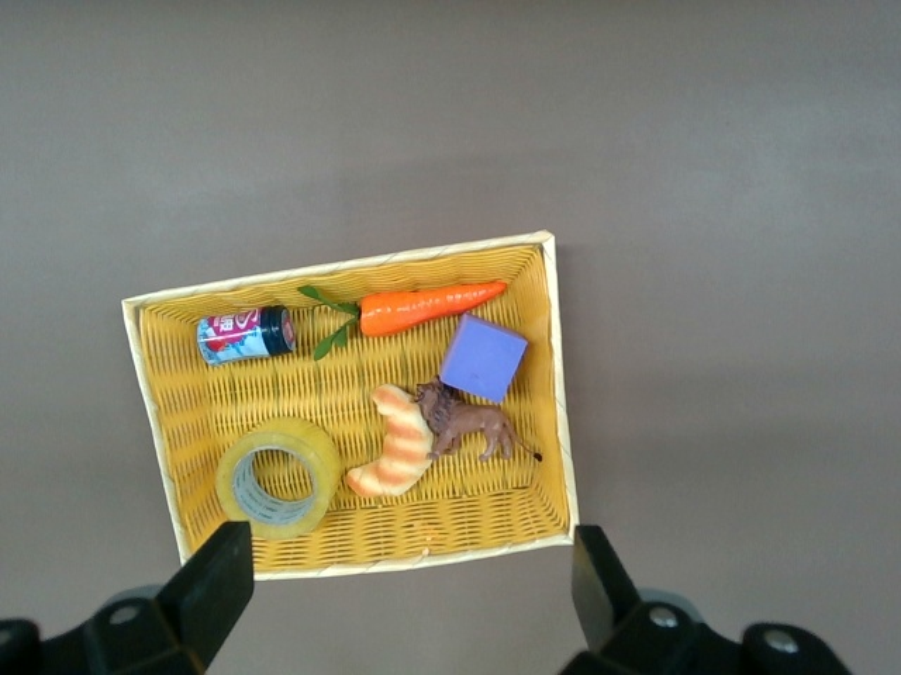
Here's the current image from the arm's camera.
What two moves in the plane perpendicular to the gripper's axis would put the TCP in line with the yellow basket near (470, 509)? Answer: It's 1.2 in right and 6.0 in down in the gripper's frame.
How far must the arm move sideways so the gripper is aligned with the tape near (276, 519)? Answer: For the tape near (276, 519): 6.3 in left.
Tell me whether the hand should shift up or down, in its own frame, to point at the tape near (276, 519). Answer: In the gripper's frame, pointing straight at the tape near (276, 519) requires the gripper to move down.
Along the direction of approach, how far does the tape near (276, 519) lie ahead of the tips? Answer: 14.1 in.
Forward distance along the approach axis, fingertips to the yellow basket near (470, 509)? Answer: 14.3 in forward.
